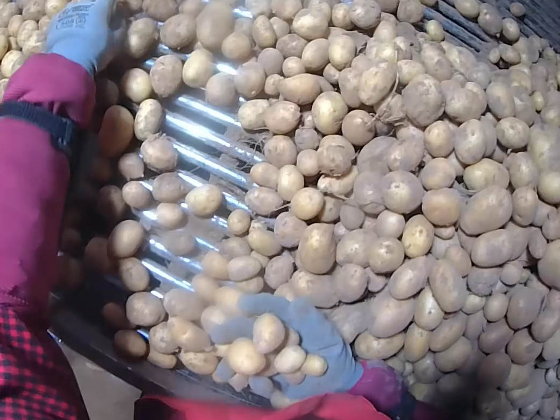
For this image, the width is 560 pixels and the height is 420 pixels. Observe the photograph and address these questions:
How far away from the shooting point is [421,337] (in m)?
0.322

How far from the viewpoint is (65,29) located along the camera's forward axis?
260mm

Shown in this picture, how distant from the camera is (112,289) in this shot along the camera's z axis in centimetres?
38.7

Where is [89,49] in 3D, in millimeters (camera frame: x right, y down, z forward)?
(-194, -165, 272)

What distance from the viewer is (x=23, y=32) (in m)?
0.340

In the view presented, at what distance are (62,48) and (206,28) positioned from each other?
173 mm

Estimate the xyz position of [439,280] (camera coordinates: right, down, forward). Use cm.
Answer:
(15.3, 6.9, 28.5)

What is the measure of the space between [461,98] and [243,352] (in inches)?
12.91

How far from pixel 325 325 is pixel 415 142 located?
0.197 metres

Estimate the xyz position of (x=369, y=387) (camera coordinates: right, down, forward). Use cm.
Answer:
(9.7, 18.0, 29.6)

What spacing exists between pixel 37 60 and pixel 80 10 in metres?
0.096

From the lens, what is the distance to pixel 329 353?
0.952 ft

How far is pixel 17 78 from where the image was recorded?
8.40 inches

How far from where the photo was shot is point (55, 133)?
238mm

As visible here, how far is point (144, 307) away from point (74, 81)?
26.2cm

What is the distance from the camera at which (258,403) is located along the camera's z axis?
415 mm

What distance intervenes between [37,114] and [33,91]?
0.022 metres

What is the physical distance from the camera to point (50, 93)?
0.724 ft
